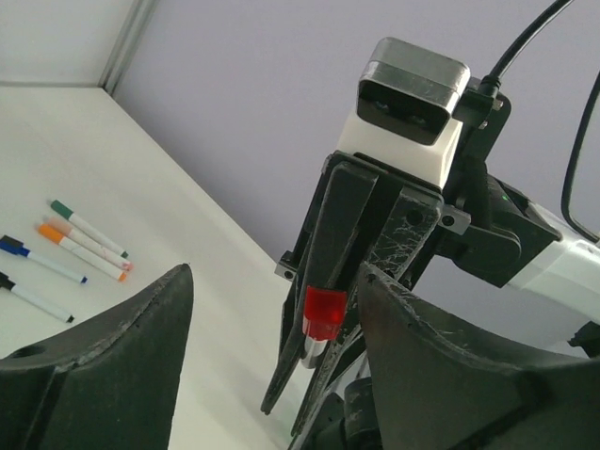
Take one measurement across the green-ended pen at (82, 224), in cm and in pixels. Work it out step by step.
True span ≈ 12.2 cm
Edge pixels: (52, 202), (125, 257)
Apparent span = √((125 - 52)² + (257 - 202)²) = 91 px
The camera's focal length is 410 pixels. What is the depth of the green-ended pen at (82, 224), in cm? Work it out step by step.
Distance = focal length · true span / apparent span = 410 · 12.2 / 91 = 55.0 cm
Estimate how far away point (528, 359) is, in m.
0.061
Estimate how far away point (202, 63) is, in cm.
77.9
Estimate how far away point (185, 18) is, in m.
0.767
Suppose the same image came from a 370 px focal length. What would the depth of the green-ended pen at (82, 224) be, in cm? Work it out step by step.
Distance = focal length · true span / apparent span = 370 · 12.2 / 91 = 49.6 cm
